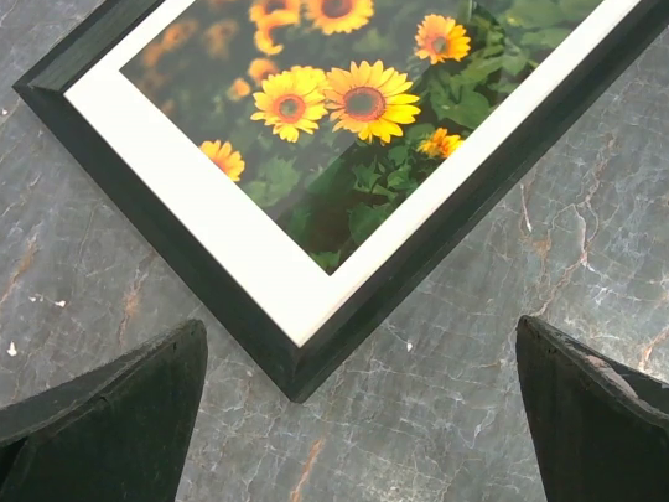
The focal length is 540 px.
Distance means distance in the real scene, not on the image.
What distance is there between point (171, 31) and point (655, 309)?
1.362 feet

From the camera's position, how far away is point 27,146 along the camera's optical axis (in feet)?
1.480

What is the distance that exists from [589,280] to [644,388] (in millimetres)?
257

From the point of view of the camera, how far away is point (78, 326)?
0.393 m

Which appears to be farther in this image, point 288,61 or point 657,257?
point 288,61

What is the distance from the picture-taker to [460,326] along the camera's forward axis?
1.097 feet

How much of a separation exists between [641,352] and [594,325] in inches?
1.20

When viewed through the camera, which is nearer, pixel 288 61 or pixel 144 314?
pixel 144 314

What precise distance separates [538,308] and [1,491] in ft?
1.016

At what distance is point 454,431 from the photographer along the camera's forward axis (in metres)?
0.317

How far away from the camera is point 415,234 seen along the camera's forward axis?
0.356m

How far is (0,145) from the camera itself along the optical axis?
0.457 metres

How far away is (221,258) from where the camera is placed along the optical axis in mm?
381

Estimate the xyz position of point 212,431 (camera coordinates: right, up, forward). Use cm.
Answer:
(-7.9, -11.8, 34.9)

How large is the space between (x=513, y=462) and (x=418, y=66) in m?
0.275

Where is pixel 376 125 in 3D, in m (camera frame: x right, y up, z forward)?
(0.030, 0.089, 0.383)

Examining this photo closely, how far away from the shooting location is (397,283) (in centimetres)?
34.9

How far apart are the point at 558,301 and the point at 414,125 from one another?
15.4 centimetres

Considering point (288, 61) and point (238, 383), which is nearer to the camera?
point (238, 383)

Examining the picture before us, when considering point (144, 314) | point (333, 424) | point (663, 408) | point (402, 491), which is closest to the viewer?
point (663, 408)

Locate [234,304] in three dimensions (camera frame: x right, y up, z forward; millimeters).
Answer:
(-67, -37, 369)

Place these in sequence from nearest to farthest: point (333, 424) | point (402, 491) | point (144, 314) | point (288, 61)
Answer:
point (402, 491), point (333, 424), point (144, 314), point (288, 61)

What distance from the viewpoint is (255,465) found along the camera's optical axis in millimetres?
337
